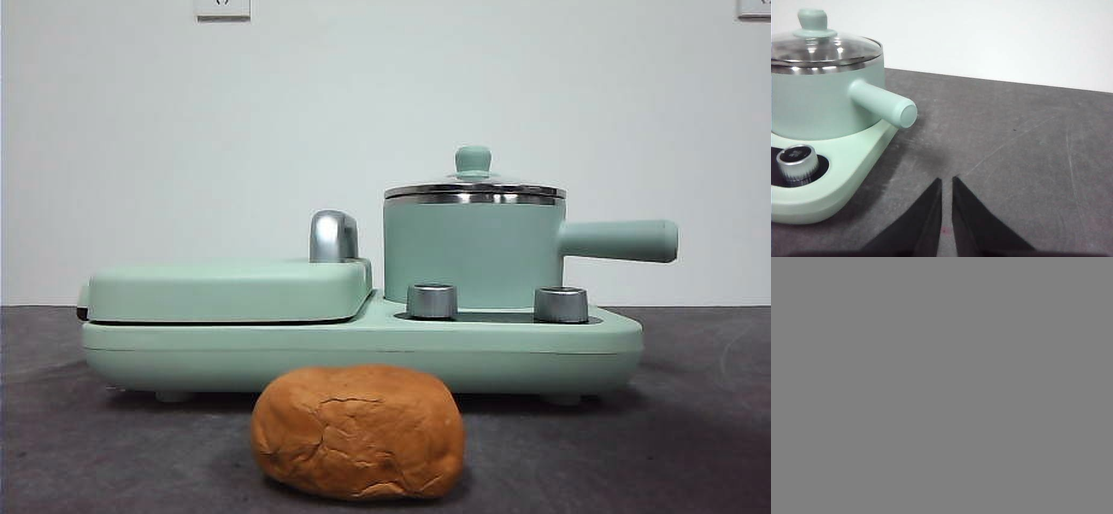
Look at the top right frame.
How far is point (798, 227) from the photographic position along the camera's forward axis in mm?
247

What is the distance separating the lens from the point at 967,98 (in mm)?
581

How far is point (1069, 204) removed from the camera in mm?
301

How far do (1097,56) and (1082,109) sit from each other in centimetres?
19.4

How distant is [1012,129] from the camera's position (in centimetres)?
46.0

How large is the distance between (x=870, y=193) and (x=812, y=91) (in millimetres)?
133

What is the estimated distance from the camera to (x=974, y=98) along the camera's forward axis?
58.0 cm

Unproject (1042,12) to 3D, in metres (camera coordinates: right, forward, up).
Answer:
(0.246, 0.622, 0.294)

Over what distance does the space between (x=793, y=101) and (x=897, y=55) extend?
1.655ft

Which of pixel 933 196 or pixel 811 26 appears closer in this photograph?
pixel 933 196

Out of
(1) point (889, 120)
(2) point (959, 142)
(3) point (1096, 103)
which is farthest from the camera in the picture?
(3) point (1096, 103)

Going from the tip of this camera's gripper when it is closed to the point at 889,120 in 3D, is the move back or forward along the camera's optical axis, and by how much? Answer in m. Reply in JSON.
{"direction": "forward", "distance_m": 0.121}

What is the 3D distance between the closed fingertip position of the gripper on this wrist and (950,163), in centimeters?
23.4

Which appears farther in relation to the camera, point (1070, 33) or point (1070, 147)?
point (1070, 33)

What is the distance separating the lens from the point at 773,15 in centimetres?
71.6

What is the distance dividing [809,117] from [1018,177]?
0.908 feet

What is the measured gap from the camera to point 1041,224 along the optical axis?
0.895 ft

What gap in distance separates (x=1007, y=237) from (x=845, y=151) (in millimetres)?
241

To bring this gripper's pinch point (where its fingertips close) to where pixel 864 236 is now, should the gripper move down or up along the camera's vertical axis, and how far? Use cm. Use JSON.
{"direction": "down", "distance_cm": 8.0}

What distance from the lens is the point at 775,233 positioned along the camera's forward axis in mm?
238

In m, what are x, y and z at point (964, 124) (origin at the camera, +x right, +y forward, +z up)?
(0.035, 0.464, 0.006)

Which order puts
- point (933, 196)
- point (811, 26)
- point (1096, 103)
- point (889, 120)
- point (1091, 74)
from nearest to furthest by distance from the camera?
point (933, 196) < point (889, 120) < point (811, 26) < point (1096, 103) < point (1091, 74)

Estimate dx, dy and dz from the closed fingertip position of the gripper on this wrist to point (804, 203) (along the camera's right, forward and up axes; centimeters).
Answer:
(-12.3, 8.5, -3.5)

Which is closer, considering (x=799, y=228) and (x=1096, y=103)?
(x=799, y=228)

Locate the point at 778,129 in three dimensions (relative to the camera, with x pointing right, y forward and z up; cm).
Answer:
(-19.6, 28.4, -0.2)

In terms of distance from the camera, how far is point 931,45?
0.698m

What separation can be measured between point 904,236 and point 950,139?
1.119 ft
